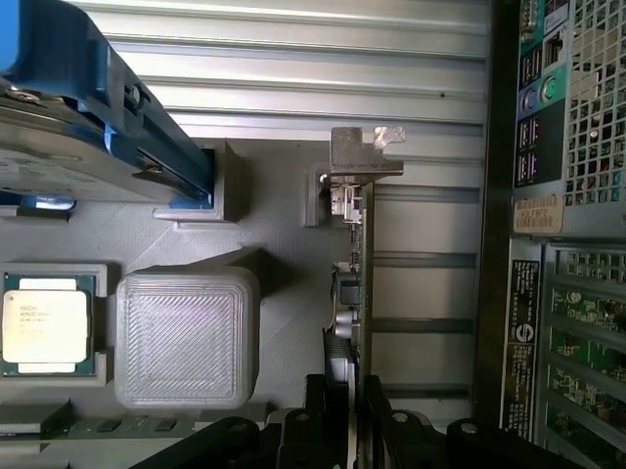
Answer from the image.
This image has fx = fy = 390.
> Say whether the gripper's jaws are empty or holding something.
Holding something
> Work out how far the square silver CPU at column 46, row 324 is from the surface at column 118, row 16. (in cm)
17.6 cm
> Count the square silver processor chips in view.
One
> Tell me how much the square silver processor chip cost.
I can't tell the processor chip's price from the photo.
